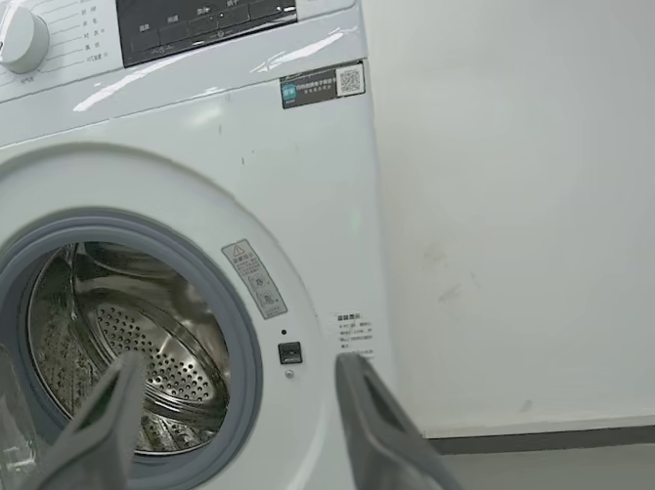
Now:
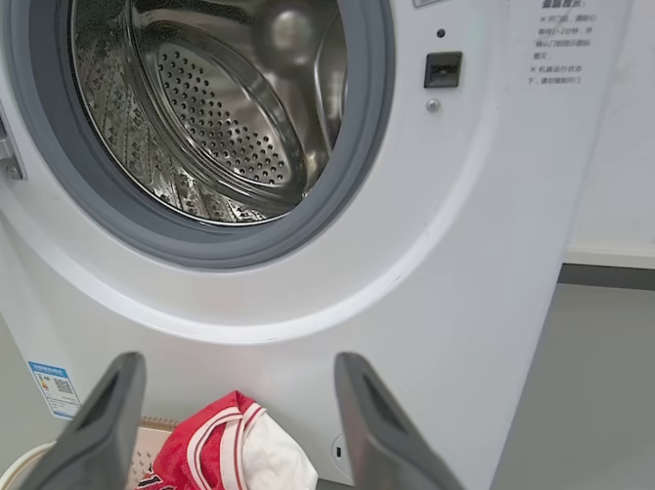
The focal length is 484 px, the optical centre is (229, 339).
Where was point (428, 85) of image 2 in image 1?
[283, 362]
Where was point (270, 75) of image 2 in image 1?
[186, 322]
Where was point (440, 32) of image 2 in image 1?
[283, 331]
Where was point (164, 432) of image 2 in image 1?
out of view
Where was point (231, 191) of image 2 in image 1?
[165, 410]
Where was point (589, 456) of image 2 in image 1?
out of view
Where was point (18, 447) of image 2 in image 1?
out of view
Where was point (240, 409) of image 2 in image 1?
out of view
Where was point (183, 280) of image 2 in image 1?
out of view
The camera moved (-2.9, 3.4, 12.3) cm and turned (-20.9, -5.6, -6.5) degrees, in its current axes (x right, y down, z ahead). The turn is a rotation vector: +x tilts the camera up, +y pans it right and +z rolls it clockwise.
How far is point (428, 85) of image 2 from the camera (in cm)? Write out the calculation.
Same point in image 1: (283, 362)
Lens distortion: small
Without the rotation = (283, 362) rotated by (20.9, 5.6, 6.5) degrees = (343, 189)
Shift in y = 189 − 85 = 104 px
Pixels from centre = 189 − 339 = -150 px
Depth = (focal length × move down − pixels from centre × move ahead) ÷ shift = (484 × 3.4 − (-150) × 12.3) ÷ 104 = (1645.6 − (-1845)) ÷ 104 = 3490.6 ÷ 104 = 33.6 cm
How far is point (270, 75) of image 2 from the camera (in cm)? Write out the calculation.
Same point in image 1: (186, 322)
Lens distortion: small
Without the rotation = (186, 322) rotated by (20.9, 5.6, 6.5) degrees = (245, 133)
Shift in y = 133 − 75 = 58 px
Pixels from centre = 133 − 339 = -206 px
Depth = (focal length × move down − pixels from centre × move ahead) ÷ shift = (484 × 3.4 − (-206) × 12.3) ÷ 58 = (1645.6 − (-2533.8)) ÷ 58 = 4179.4 ÷ 58 = 72.1 cm
